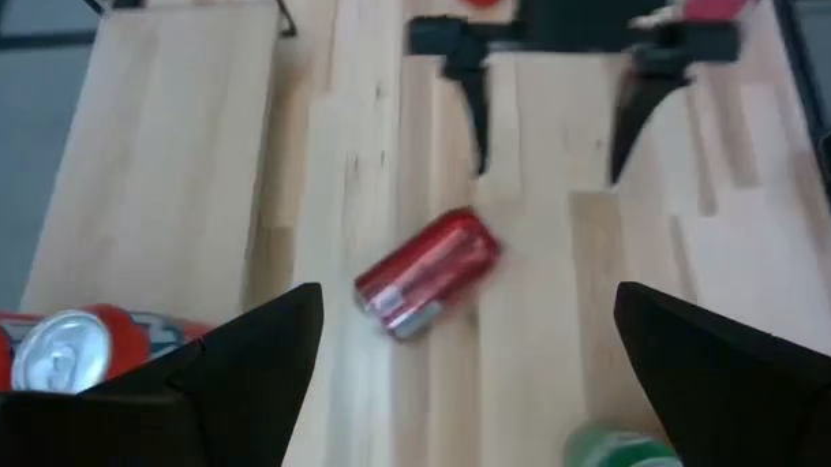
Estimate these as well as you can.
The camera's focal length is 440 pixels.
Question: From the viewpoint of someone looking back toward the camera, is the cola can at <10, 325> right of the green can at <640, 448>?
Answer: Yes

Question: If you faced the camera, which of your ears, left or right, would be nearer to the cola can at <10, 325>?
Answer: Right

Question: To get the green can at <640, 448> more centred, should the arm rotate the camera a bit left?
Answer: No

Question: Turn the image a quarter turn anticlockwise: which of the cola can at <10, 325> or the green can at <640, 448> is then nearer the left-hand edge?
Answer: The cola can

